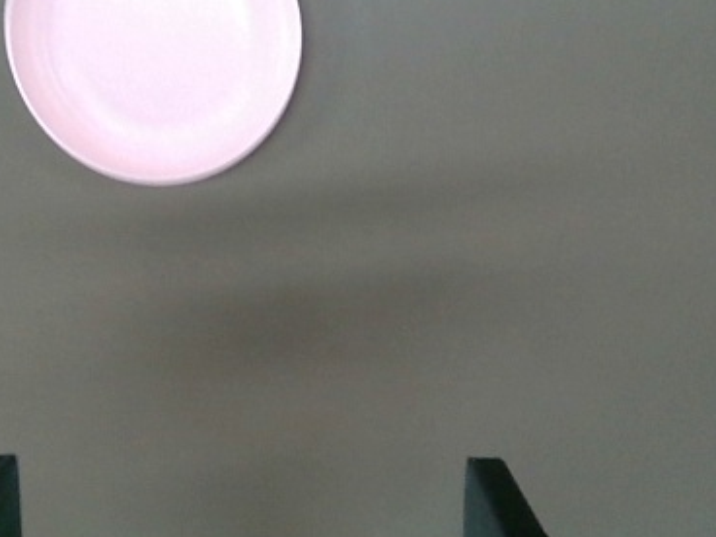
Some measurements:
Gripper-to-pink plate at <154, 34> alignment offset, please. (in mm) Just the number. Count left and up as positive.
(84, 137)
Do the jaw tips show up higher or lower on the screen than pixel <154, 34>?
lower
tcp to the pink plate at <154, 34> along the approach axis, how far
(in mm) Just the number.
365
